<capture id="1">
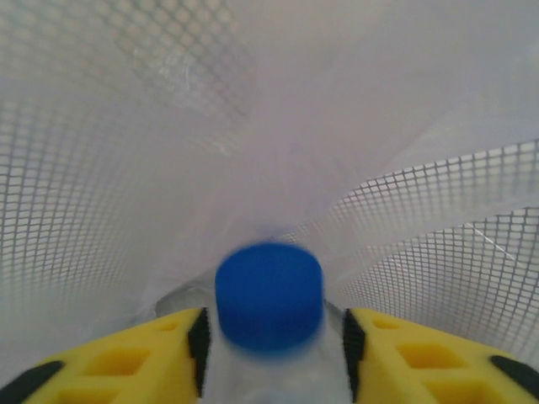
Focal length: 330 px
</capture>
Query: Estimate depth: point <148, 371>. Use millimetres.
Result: The camera is 61 mm from point <148, 371>.
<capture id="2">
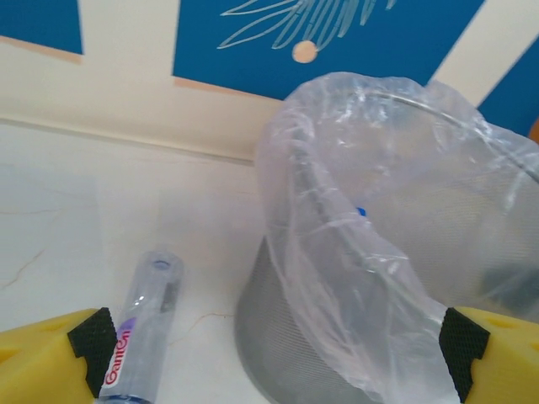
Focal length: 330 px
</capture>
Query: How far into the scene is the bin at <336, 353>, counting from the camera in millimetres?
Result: That's 204 mm.
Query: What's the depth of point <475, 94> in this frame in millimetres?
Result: 589 mm, roughly.
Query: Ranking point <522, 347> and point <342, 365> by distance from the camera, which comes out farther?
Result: Probably point <342, 365>.
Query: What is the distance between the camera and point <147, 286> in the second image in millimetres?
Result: About 399 mm from the camera.
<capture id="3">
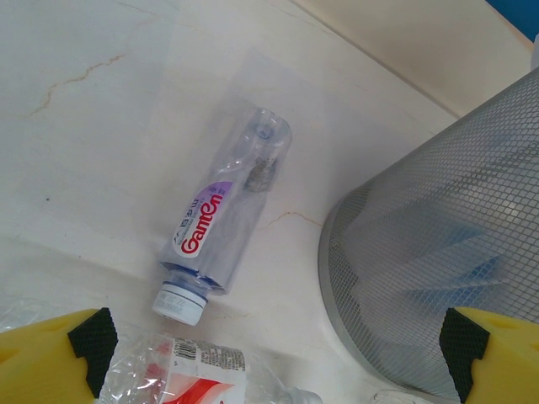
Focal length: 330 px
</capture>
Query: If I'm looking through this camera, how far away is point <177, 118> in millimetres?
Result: About 301 mm.
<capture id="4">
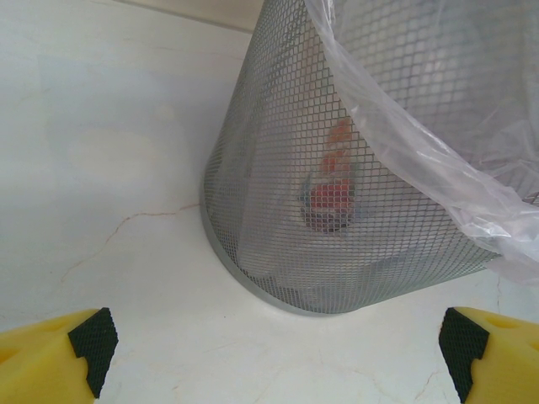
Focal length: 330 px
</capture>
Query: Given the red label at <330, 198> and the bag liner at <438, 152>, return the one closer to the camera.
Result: That would be the bag liner.
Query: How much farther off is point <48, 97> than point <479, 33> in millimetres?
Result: Roughly 200 mm farther from the camera.
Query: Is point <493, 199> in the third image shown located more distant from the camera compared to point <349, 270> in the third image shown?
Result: nope
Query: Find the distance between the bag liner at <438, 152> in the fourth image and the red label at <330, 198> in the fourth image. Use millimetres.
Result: About 67 mm apart.
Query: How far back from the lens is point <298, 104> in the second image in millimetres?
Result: The camera is 237 mm from point <298, 104> in the second image.
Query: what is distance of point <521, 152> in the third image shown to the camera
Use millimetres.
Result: 175 mm or so.
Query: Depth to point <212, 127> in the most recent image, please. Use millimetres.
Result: Estimated at 353 mm.
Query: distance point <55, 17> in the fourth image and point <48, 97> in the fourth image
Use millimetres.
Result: Close to 115 mm.
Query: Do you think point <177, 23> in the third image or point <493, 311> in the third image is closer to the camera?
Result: Point <493, 311> in the third image.
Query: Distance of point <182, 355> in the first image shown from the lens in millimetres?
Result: The depth is 78 mm.
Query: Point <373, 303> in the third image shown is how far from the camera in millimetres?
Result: 267 mm from the camera.
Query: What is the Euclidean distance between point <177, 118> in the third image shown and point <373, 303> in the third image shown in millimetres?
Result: It comes to 233 mm.
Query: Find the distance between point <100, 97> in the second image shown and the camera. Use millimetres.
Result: Close to 524 mm.
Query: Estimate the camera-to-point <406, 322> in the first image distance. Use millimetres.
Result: 79 mm.
